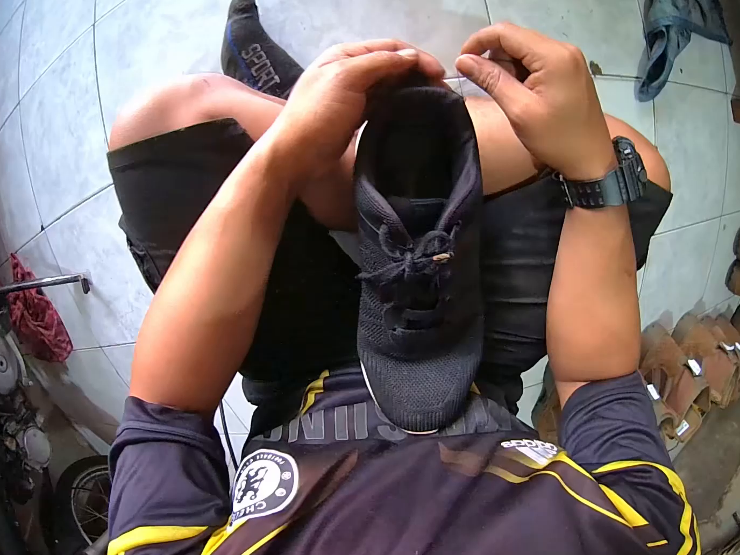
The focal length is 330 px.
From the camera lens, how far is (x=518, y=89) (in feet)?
0.587

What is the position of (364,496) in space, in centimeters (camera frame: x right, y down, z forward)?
(-0.7, 13.6, 17.3)

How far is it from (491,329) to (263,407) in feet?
0.861

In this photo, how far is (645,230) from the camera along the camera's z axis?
0.829 feet

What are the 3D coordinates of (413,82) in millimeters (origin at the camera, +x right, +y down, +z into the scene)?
(30, -150, 223)

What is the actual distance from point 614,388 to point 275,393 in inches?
13.62

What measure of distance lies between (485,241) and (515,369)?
0.158 metres

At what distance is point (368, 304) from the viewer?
25.7 centimetres

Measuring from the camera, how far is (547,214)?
0.885 feet

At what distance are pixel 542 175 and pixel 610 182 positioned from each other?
3.98 inches

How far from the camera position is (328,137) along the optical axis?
0.661 ft

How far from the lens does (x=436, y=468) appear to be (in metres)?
0.203

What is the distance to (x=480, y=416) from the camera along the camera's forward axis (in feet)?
0.861

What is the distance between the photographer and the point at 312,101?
0.185 meters

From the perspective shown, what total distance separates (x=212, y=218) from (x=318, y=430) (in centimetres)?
18.6

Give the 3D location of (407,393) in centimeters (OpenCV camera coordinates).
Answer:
(2.8, 9.1, 25.0)

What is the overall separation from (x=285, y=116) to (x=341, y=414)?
0.782 ft

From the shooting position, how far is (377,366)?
0.257 meters
